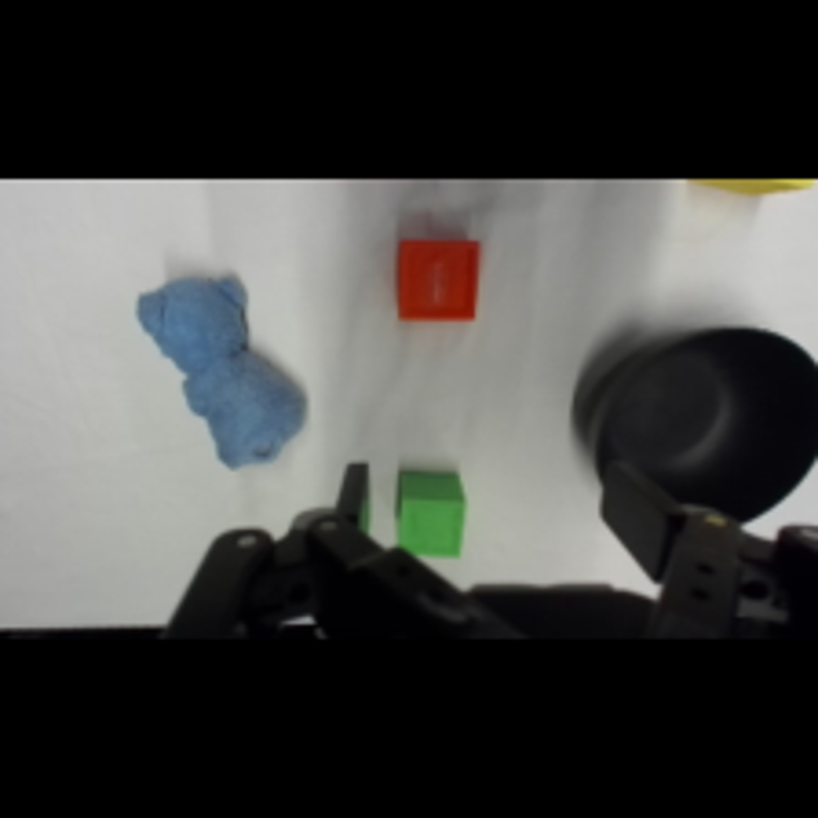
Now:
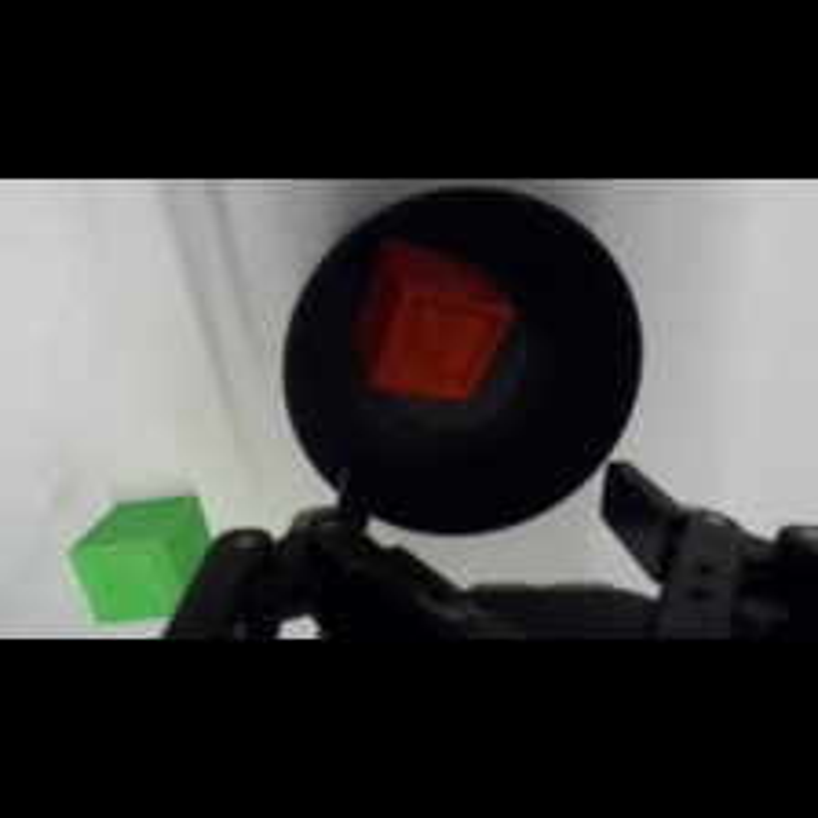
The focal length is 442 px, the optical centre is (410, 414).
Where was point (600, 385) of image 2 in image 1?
[779, 454]
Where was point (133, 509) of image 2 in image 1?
[418, 476]
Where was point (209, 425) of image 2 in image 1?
[487, 428]
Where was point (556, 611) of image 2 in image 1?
on the gripper
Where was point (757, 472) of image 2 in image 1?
out of view
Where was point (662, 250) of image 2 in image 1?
out of view
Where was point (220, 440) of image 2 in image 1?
[491, 439]
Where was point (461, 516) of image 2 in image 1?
hidden
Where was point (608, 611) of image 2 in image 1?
on the gripper
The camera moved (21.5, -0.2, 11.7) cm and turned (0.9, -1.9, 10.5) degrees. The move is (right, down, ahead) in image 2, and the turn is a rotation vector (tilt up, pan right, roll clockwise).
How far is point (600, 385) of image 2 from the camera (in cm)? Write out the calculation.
Match in image 1: (779, 454)
Lens distortion: small
Without the rotation = (779, 454) rotated by (-0.9, 1.9, -10.5) degrees = (806, 391)
Parallax in x = 806 - 600 = 206 px
Pixels from centre = 806 - 410 = 396 px
Depth = (focal length × move right - pixels from centre × move ahead) / parallax = (442 × 21.5 - 396 × 11.7) / 206 = (9503 - 4633.2) / 206 = 4869.8 / 206 = 23.6 cm
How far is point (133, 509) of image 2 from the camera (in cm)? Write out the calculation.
Match in image 1: (418, 476)
Lens distortion: small
Without the rotation = (418, 476) rotated by (-0.9, 1.9, -10.5) degrees = (444, 479)
Parallax in x = 444 - 133 = 311 px
Pixels from centre = 444 - 410 = 34 px
Depth = (focal length × move right - pixels from centre × move ahead) / parallax = (442 × 21.5 - 34 × 11.7) / 311 = (9503 - 397.8) / 311 = 9105.2 / 311 = 29.3 cm
